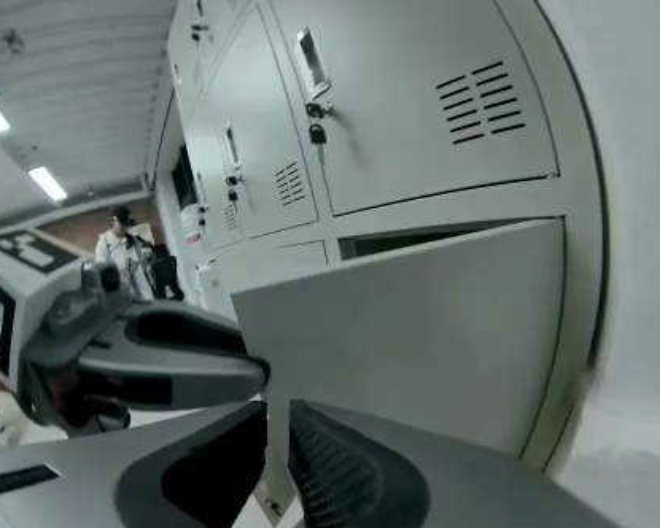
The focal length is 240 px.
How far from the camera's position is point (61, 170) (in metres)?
2.235

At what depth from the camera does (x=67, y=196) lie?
2848 millimetres

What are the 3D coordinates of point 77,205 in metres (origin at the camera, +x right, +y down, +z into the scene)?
(-4.753, -1.271, 3.016)

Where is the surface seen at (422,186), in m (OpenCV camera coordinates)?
(0.100, -0.082, 0.255)

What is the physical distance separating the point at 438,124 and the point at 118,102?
350.6 cm

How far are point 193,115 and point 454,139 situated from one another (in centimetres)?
78.7

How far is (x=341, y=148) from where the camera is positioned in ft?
1.026

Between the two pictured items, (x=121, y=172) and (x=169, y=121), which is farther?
(x=121, y=172)

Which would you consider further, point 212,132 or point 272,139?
point 212,132

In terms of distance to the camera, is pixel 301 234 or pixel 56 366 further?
pixel 301 234

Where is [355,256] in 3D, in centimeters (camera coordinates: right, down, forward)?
(4.0, -1.1, 37.9)

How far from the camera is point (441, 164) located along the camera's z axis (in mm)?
233

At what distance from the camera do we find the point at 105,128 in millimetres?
2123

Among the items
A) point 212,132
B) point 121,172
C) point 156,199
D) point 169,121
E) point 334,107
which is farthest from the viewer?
point 156,199

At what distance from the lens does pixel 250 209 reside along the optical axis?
530 millimetres

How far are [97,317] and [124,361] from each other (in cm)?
4.1

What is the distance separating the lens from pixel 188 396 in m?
0.094

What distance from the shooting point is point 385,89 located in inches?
9.62

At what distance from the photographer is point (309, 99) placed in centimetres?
32.0

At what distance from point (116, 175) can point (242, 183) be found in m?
5.058

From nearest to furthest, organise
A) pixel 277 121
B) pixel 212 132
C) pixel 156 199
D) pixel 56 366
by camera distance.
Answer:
pixel 56 366
pixel 277 121
pixel 212 132
pixel 156 199

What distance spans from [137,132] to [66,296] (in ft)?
13.525

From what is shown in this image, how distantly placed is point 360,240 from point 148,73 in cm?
308.3
